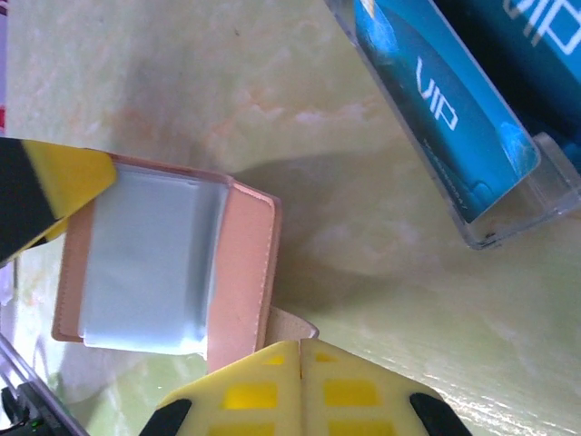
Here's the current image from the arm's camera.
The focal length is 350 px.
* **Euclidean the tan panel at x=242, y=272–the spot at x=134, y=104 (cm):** 18
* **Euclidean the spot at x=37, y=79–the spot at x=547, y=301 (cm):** 51
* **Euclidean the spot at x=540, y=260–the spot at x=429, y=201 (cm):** 4
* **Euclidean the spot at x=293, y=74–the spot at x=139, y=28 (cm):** 16
